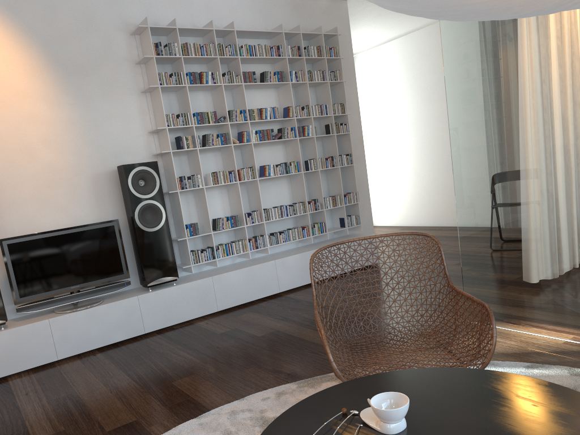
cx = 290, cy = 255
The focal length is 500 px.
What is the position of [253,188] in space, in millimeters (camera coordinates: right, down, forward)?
(-340, -622, 4661)

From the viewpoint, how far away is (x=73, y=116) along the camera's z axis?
3870 mm

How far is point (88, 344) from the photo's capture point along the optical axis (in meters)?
3.68

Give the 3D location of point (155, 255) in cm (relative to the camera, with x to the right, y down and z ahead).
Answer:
(-106, 0, 396)

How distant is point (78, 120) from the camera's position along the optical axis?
389 cm

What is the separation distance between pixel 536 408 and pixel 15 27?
406 centimetres

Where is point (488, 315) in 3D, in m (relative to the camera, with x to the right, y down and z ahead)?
(0.81, 0.25, 2.05)

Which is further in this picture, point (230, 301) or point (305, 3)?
point (305, 3)

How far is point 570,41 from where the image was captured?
2.36 m

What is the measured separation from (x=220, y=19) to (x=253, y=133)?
107 centimetres

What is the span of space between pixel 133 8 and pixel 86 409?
3.17 meters

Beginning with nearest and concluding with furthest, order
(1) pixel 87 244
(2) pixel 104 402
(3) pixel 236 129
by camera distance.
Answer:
1. (2) pixel 104 402
2. (1) pixel 87 244
3. (3) pixel 236 129

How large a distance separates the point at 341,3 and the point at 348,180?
1.87 m

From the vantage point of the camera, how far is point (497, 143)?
277cm

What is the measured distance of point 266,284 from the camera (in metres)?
4.53

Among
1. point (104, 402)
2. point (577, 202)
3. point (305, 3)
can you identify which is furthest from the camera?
point (305, 3)

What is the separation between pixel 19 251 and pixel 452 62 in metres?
3.12

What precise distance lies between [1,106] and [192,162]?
4.81 ft

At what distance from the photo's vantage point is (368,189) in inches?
223

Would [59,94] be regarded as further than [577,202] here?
Yes

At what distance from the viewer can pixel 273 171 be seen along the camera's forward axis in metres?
4.70

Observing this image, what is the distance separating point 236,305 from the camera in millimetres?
4367
